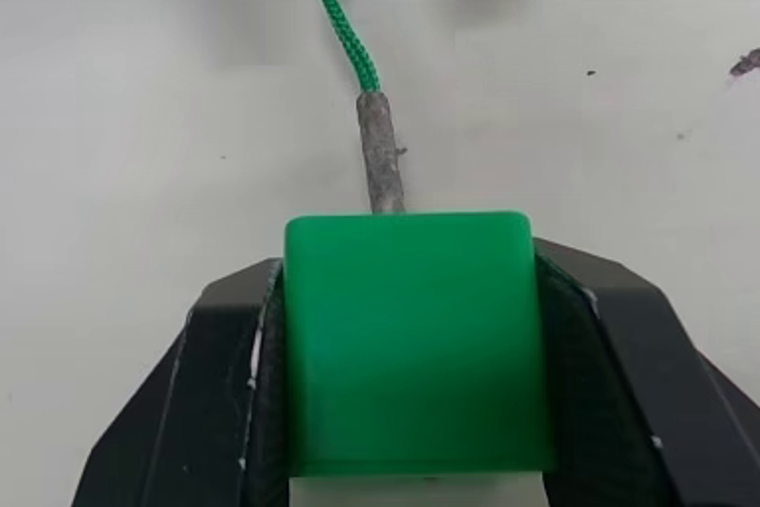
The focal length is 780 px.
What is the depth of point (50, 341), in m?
0.11
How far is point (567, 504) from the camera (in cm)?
7.7
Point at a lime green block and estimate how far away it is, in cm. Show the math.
Position in the image: (414, 373)
Edge pixels: (413, 214), (422, 475)
Size in pixels = √((422 − 413)² + (475 − 214)²) = 261 px
Physical size ≈ 2.7 cm
Depth = focal length × physical size / size in pixels = 780 × 2.7 / 261 = 8.1 cm
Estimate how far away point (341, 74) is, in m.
0.12
